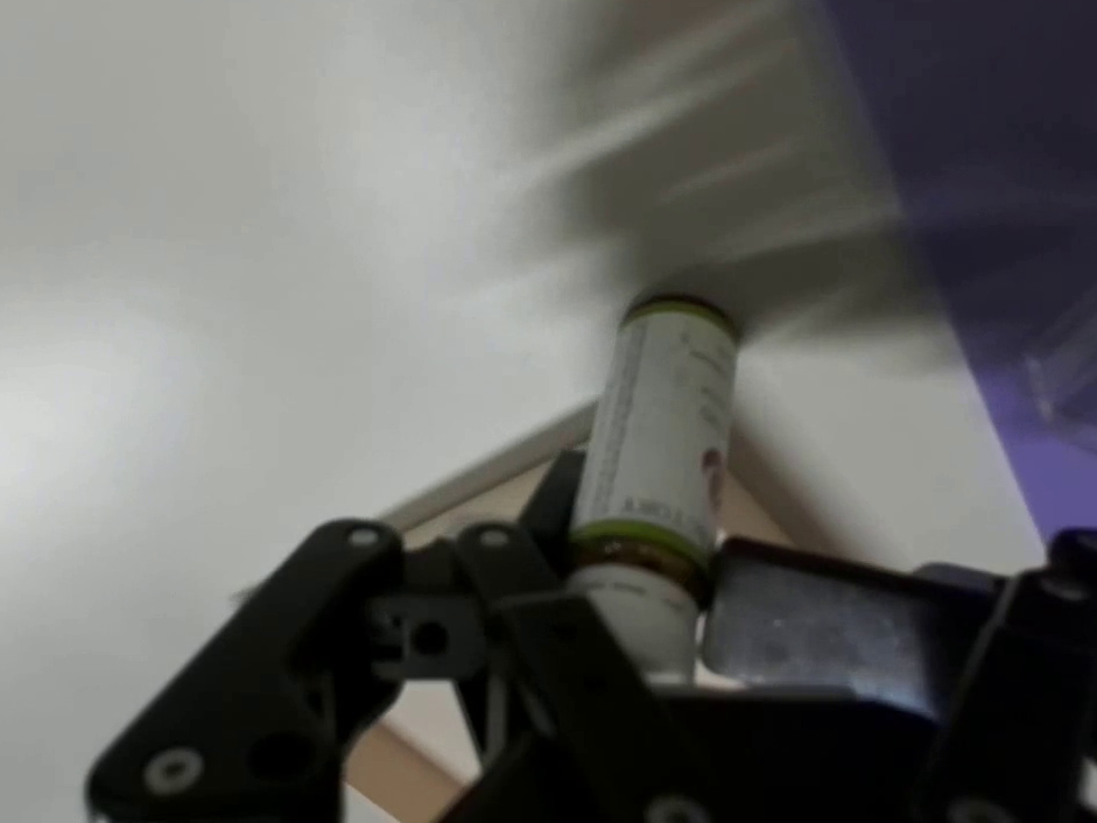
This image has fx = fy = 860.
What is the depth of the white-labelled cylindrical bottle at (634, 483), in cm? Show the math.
Real size ≈ 2.2 cm
Edge pixels: (582, 474), (719, 498)
Size in the image = √((719 - 582)² + (498 - 474)²) = 139 px
Distance = focal length × real size / size in the image = 860 × 2.2 / 139 = 13.6 cm
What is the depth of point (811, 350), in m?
0.17
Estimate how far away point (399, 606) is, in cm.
11.8
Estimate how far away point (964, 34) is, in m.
0.13
